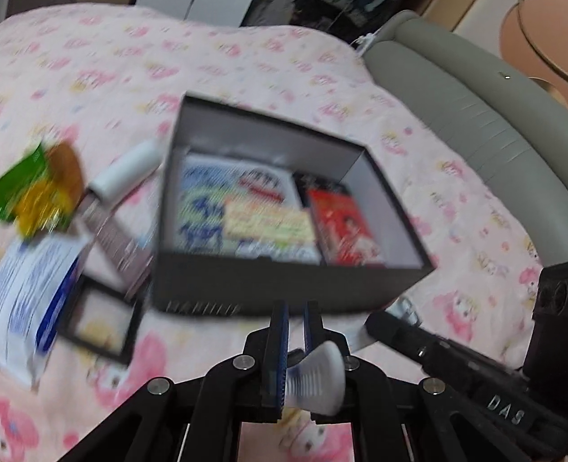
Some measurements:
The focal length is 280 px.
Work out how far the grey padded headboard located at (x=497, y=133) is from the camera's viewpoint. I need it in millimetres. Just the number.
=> 662
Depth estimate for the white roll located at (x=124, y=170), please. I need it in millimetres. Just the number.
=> 280
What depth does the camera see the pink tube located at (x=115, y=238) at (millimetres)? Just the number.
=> 236
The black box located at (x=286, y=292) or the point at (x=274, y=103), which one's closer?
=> black box located at (x=286, y=292)
